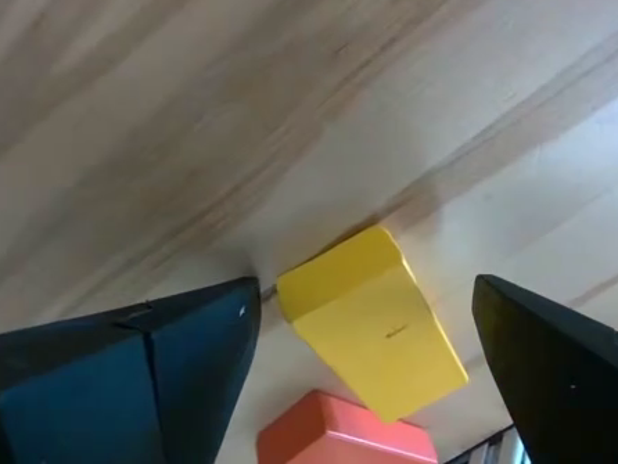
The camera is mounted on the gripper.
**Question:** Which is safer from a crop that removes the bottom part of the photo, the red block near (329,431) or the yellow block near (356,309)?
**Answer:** The yellow block

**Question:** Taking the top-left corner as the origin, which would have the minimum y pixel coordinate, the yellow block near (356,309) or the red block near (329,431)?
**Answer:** The yellow block

